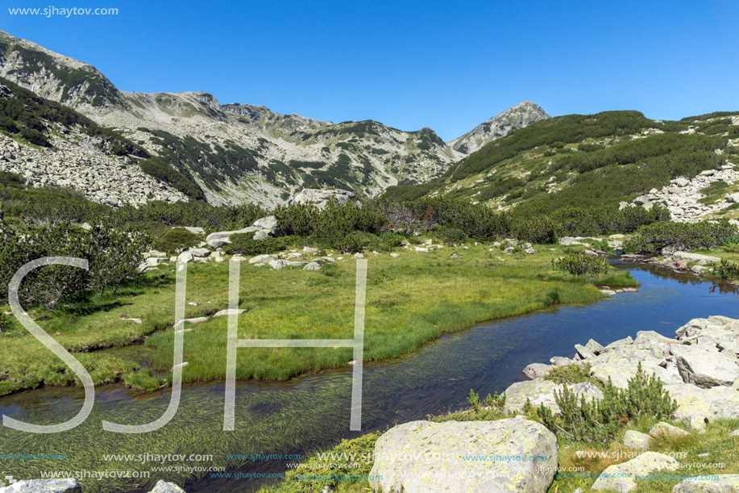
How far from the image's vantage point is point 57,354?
15438 mm

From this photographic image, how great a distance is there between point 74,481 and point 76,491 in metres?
0.21

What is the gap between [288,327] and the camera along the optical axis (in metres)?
19.7

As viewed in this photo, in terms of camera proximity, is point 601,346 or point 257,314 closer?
point 601,346

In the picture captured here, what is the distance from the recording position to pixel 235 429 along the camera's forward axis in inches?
435

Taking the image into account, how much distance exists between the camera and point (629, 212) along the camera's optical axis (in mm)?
63188

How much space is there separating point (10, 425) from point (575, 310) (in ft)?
99.3

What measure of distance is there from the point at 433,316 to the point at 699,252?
42.4 meters

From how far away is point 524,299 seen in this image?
86.4 feet

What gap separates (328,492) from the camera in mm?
7203

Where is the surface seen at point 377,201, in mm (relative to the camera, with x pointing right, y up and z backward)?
(1810, 10138, -76125)

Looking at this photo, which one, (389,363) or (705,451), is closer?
(705,451)

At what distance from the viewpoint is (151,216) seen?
7562cm

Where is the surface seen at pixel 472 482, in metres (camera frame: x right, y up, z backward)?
(1.71, -3.92, -5.62)

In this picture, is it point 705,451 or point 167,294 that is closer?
point 705,451

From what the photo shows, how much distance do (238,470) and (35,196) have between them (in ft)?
295

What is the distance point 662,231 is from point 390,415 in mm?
54695

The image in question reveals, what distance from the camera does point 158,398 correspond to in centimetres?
1307

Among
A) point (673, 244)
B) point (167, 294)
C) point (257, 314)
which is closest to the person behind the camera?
point (257, 314)

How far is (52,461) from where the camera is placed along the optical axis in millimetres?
9211

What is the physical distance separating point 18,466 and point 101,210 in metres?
82.6

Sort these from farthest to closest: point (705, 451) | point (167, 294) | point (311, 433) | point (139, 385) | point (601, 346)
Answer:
1. point (167, 294)
2. point (601, 346)
3. point (139, 385)
4. point (311, 433)
5. point (705, 451)

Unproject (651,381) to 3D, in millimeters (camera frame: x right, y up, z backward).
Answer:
(7101, -3388, -8531)
